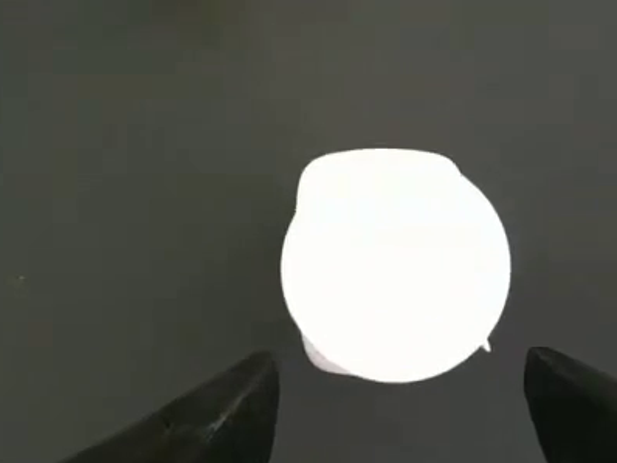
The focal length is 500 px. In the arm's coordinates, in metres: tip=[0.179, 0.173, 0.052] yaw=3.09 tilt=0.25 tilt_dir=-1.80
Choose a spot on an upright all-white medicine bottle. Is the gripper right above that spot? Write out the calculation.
Upright all-white medicine bottle: pixel (396, 265)
Spot straight below the gripper: (401, 366)
Gap right in the image ≈ -0.004 m
Gap up in the image ≈ 0.024 m
Image right, in the arm's axes = (cos(yaw), sin(yaw)) = (cos(3.09), sin(3.09)) = (-0.999, 0.052)
Image up, in the arm's axes = (-sin(yaw), cos(yaw)) = (-0.052, -0.999)
Move = gap right × image right + gap up × image up = -0.004 × (-0.999, 0.052) + 0.024 × (-0.052, -0.999) = (0.003, -0.024) m
New position = tip + move = (0.179, 0.173) + (0.003, -0.024) = (0.182, 0.149) m
Distance to move = √(0.003² + (-0.024)²) = 0.024 m
Lined up (within 0.02 m)? 0.024 ≥ 0.02, so no
